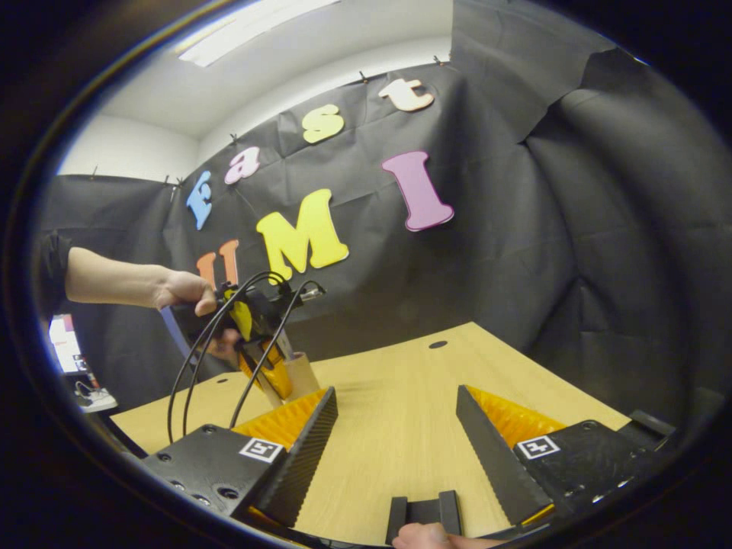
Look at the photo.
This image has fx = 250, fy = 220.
the point at (315,207) depth	915 mm
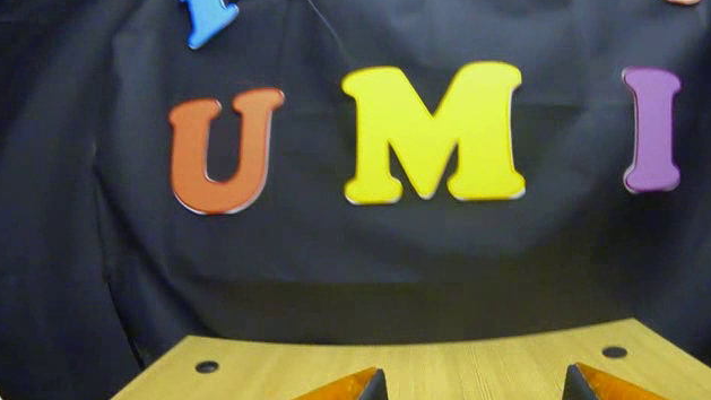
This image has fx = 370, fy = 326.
the point at (549,253) depth	482 mm
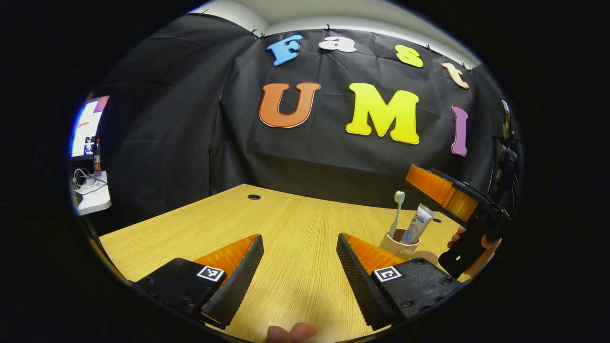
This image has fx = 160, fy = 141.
the point at (424,120) depth	522 mm
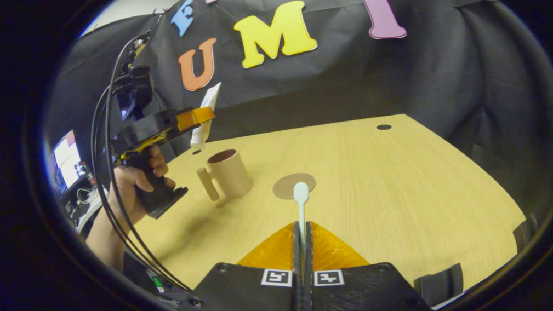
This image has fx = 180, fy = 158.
the point at (406,114) depth	560 mm
